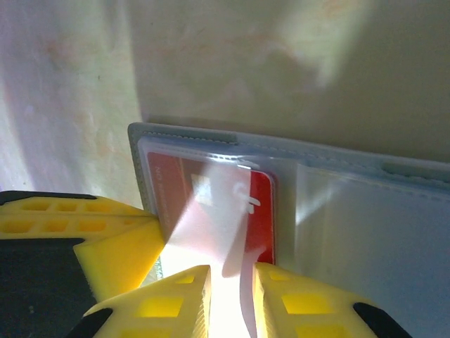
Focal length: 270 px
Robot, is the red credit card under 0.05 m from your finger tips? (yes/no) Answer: yes
